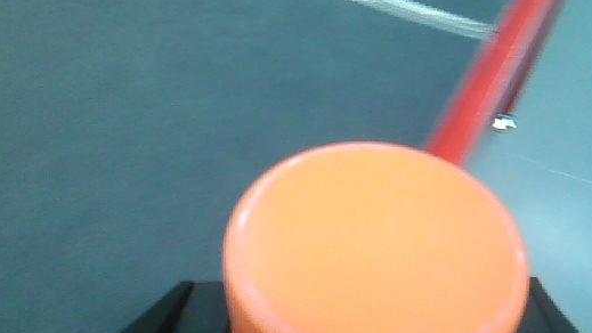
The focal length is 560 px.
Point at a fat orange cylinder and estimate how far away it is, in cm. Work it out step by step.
Location: (373, 249)
Edge pixels: (227, 298), (526, 298)
Size in the image = 526 - 227 = 299 px
Physical size ≈ 4.5 cm
Distance from the camera = focal length * physical size / size in the image = 560 * 4.5 / 299 = 8.4 cm
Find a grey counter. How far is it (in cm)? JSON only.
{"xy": [169, 111], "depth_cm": 53.0}
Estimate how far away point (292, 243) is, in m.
0.089
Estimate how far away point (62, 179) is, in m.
0.468
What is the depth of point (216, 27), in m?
0.613
